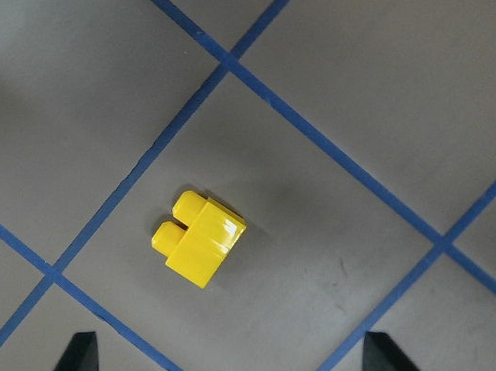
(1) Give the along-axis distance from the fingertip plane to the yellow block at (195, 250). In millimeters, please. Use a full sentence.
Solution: Only counting the approach direction, the yellow block at (195, 250) is forward of the fingertip plane by 183 mm.
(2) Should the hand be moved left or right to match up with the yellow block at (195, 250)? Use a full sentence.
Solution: To grasp the yellow block at (195, 250), the jaws have to slide left.
